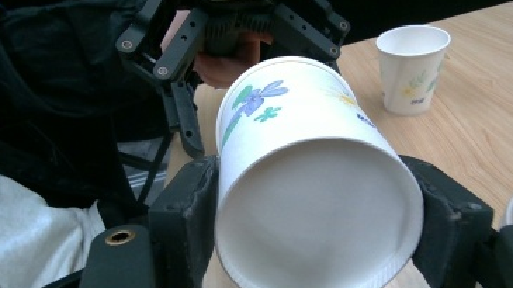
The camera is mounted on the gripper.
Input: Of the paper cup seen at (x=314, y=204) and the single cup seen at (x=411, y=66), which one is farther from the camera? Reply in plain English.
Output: Given the single cup seen at (x=411, y=66) and the paper cup seen at (x=314, y=204), the farther one from the lens is the single cup.
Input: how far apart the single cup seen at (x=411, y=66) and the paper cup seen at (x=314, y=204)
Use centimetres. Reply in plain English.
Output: The single cup seen at (x=411, y=66) and the paper cup seen at (x=314, y=204) are 28.1 cm apart.
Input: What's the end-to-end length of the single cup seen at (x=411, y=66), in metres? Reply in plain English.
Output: The estimate for the length of the single cup seen at (x=411, y=66) is 0.099 m.
